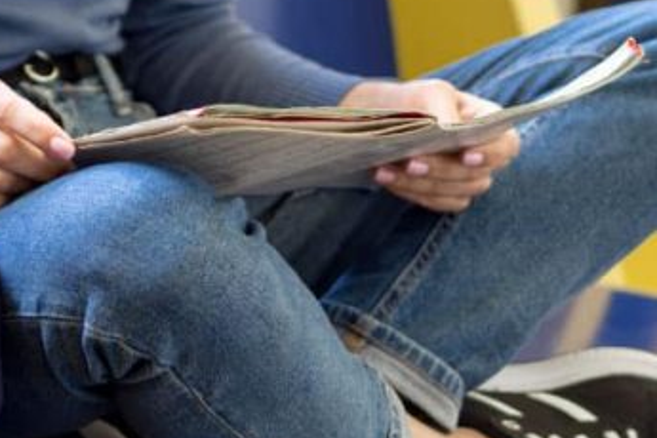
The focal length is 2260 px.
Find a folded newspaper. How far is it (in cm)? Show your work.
Location: (317, 138)
Edge pixels: (80, 164), (640, 58)
Span in the image = sqrt((640 - 80)^2 + (164 - 58)^2) = 570 px
Real span ≈ 35.6 cm
Depth = focal length * real span / span in the image = 2260 * 35.6 / 570 = 141.2 cm
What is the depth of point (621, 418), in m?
1.785
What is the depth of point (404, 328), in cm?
172.0
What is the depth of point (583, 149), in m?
1.732
